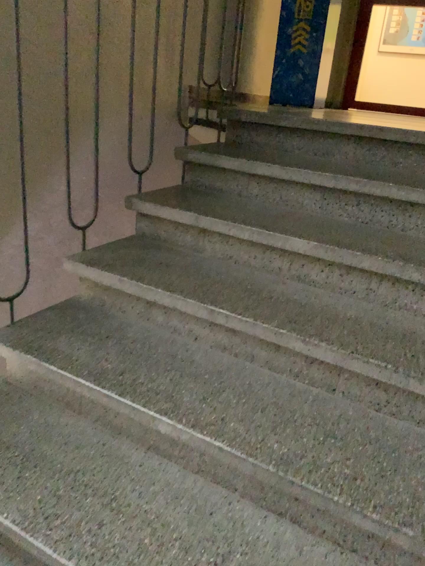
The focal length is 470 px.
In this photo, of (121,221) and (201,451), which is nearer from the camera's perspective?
(201,451)

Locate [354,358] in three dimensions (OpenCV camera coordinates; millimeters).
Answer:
(353, 202, 1169)

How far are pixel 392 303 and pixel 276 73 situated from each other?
2.74m

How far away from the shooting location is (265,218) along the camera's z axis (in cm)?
170

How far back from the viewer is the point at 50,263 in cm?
204

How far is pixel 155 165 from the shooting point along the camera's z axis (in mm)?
2707

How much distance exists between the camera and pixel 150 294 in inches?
56.6

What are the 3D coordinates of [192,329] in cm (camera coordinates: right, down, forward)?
(-6, 16, 143)

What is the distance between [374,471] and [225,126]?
1613 millimetres

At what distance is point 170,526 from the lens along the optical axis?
3.40ft

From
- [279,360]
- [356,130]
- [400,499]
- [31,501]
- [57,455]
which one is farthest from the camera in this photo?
[356,130]

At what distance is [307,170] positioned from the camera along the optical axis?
175 cm

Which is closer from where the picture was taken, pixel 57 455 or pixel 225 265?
pixel 57 455

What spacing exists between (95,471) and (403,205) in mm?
1255

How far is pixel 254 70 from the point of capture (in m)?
3.78

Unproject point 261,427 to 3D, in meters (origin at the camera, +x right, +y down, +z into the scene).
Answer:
(0.12, 0.36, 1.12)

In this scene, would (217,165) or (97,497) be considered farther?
(217,165)

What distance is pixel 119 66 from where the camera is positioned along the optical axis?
2168mm

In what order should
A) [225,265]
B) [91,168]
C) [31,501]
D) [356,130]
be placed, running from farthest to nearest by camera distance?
[91,168] → [356,130] → [225,265] → [31,501]

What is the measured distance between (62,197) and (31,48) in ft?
1.90

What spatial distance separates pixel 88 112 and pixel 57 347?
1.14m

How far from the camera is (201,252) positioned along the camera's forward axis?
5.56 ft

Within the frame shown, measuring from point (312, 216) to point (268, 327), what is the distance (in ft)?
1.92
